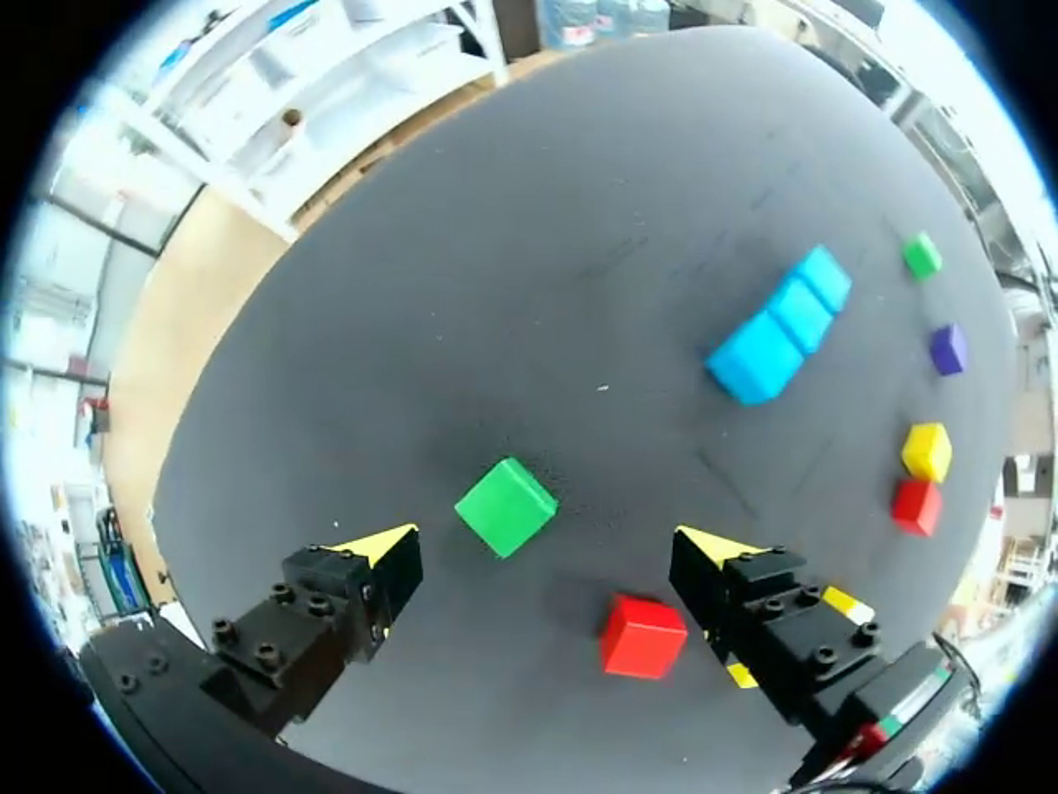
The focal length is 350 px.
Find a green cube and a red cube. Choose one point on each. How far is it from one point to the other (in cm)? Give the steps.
Green cube: pixel (508, 508), depth ~ 13.7 cm
Red cube: pixel (643, 636), depth ~ 12.5 cm
Difference in the image plane ~ 8.4 cm
Depth difference = 13.7 - 12.5 = 1.2 cm
Distance = sqrt(difference in the image plane**2 + depth difference**2) = sqrt(8.4**2 + 1.2**2) = 8.5 cm
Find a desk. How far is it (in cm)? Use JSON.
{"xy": [498, 298], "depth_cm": 17.6}
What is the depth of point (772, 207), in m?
0.17
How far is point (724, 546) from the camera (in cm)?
8.3
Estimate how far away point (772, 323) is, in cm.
13.6
